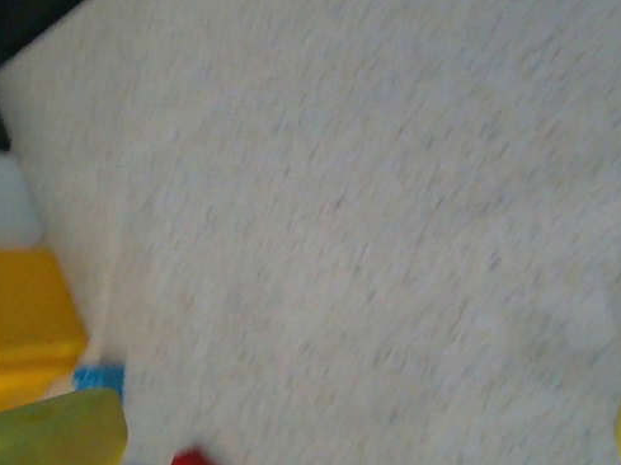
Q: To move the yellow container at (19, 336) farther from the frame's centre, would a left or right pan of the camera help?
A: right
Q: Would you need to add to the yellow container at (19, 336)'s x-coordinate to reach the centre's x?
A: yes
